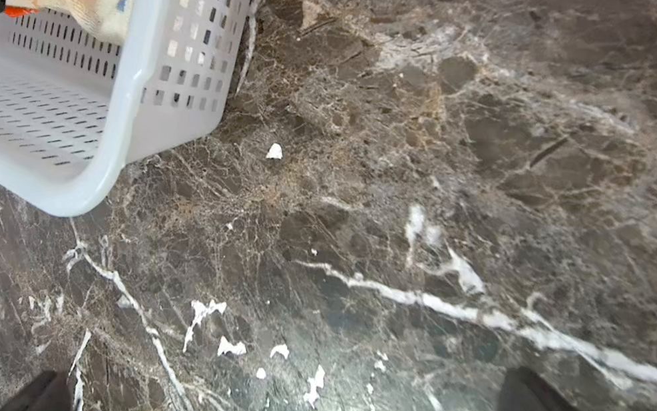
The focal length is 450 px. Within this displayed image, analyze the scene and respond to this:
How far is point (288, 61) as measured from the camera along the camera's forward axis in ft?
0.798

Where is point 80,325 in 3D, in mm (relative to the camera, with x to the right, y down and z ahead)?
(-187, 83, 333)

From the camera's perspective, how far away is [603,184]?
0.611 ft

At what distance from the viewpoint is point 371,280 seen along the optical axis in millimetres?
230

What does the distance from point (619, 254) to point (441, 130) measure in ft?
0.261

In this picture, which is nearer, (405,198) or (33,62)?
(405,198)

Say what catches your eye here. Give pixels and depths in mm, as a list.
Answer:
- counter (546, 85): 191 mm

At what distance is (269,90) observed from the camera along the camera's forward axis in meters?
0.250

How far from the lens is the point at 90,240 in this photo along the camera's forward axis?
1.063 ft

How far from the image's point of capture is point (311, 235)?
244 mm

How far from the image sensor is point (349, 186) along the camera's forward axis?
0.762 ft

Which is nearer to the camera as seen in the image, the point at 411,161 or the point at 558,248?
the point at 558,248

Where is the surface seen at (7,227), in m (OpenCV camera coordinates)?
(-0.284, 0.018, 0.375)

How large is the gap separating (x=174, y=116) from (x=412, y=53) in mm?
118

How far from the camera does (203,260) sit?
0.277 meters

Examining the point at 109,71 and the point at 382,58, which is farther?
the point at 109,71

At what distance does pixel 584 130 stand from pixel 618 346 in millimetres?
77

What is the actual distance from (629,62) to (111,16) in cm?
27.7
